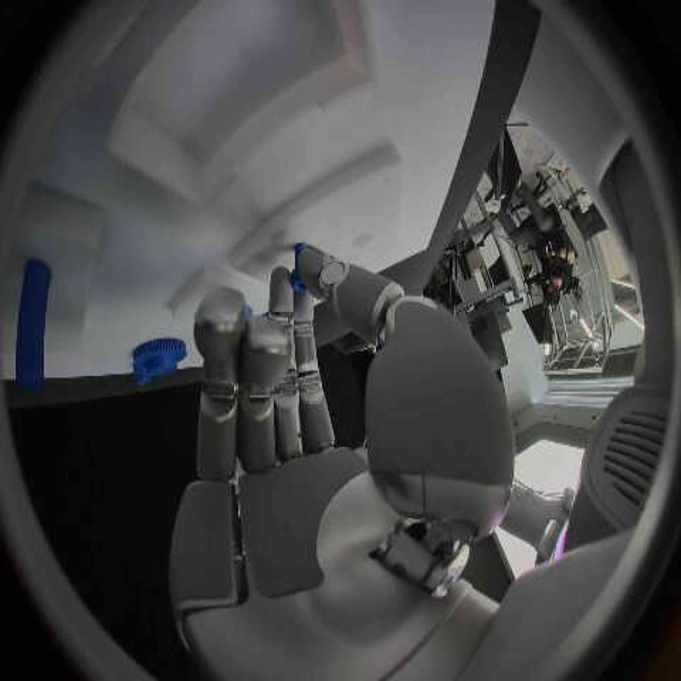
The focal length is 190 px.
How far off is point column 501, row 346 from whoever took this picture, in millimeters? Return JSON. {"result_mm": 991}
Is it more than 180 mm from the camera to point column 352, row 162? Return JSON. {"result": false}
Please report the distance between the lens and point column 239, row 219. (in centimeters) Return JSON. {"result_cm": 8.9}
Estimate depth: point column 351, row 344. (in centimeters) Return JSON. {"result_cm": 148.0}
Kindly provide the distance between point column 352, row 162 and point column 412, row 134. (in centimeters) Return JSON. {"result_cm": 3.5}
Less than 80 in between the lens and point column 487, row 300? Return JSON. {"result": true}
